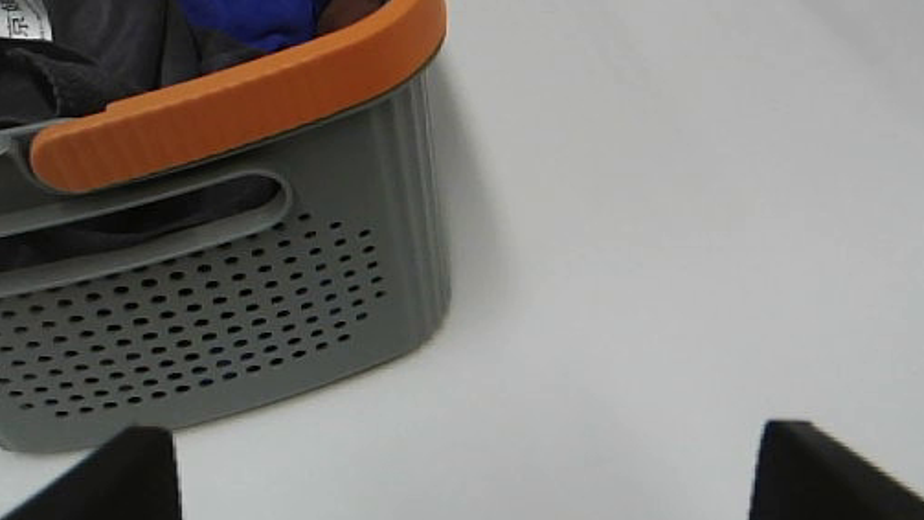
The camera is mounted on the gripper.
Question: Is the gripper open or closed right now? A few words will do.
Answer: It's open

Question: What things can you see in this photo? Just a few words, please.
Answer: Laundry-style basket, fabric items, white surface, gripper fingers

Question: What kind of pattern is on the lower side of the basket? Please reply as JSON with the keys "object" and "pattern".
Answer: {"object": "basket", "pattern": "rows of small oval holes"}

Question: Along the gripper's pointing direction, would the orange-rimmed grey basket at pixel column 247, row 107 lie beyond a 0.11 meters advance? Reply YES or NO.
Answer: YES

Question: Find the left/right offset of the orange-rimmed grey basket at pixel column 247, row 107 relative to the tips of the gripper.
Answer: With respect to the gripper tips, the lateral displacement of the orange-rimmed grey basket at pixel column 247, row 107 is 0.065 meters to the left.

